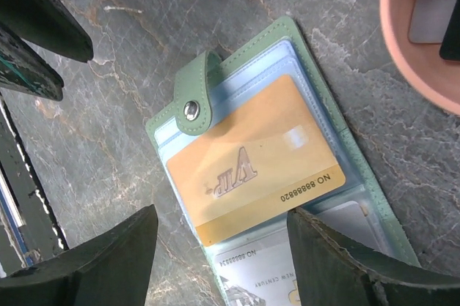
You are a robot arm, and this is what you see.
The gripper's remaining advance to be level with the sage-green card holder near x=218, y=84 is 0.055 metres.
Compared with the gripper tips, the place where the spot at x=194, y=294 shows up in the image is lower.
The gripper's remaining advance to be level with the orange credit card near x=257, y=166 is 0.018 metres.
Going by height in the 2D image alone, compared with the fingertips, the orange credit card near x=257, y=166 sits higher.
